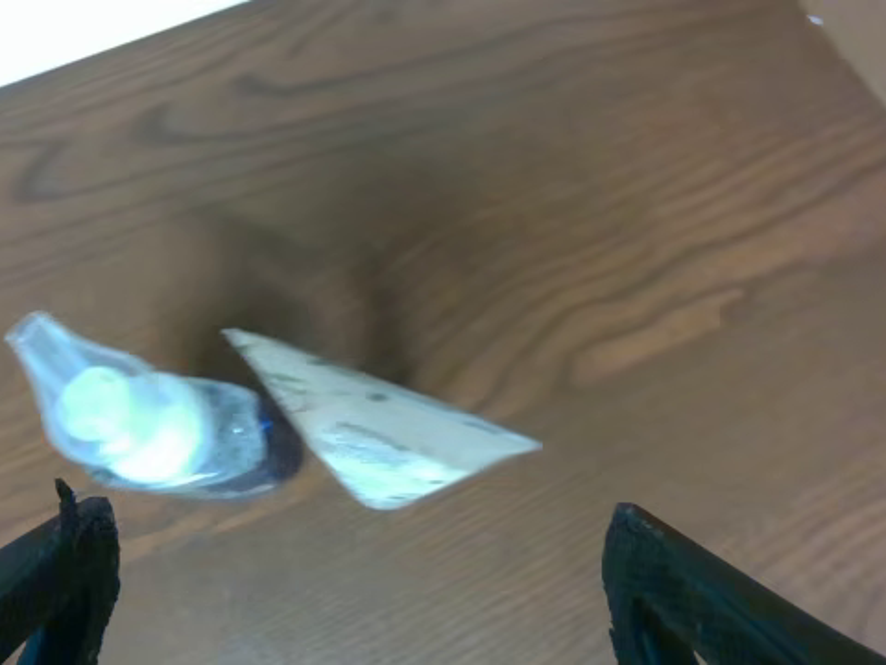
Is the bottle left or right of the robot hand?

Left.

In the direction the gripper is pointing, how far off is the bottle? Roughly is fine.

4 in.

